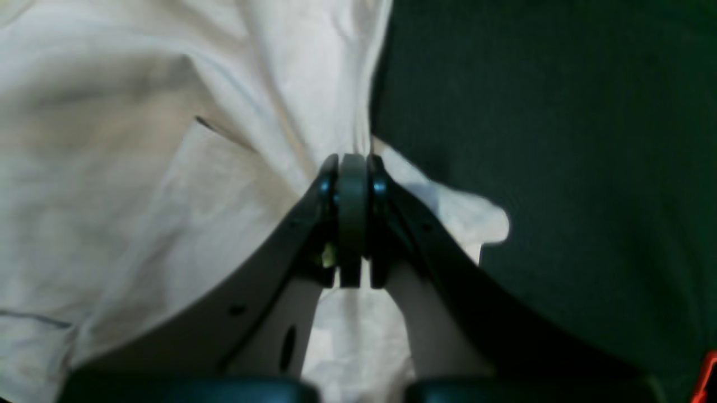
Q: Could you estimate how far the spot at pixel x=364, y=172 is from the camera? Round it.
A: I'd estimate 0.10 m.
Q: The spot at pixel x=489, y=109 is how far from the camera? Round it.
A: Approximately 0.17 m.
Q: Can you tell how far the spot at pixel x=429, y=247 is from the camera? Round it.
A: 0.07 m, roughly.
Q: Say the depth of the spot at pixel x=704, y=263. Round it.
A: 0.19 m, roughly.
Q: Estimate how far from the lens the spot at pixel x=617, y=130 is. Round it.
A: I'd say 0.17 m.
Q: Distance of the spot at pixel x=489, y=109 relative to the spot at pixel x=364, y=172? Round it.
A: Roughly 0.11 m.
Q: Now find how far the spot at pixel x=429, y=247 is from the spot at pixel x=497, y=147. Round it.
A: My estimate is 0.12 m.
